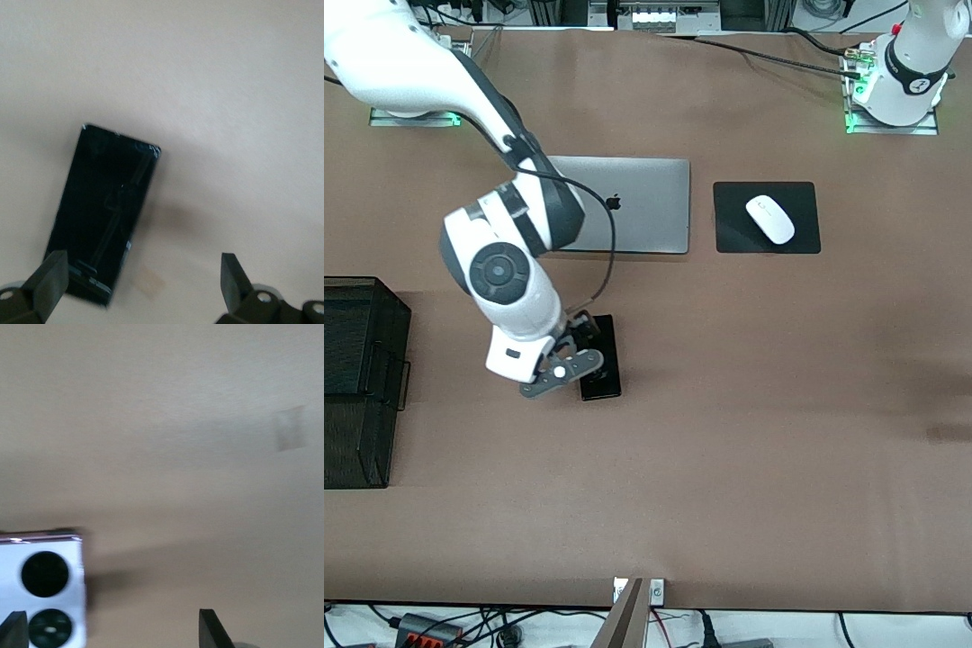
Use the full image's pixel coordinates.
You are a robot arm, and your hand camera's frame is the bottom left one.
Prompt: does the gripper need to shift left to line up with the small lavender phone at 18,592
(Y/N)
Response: Y.

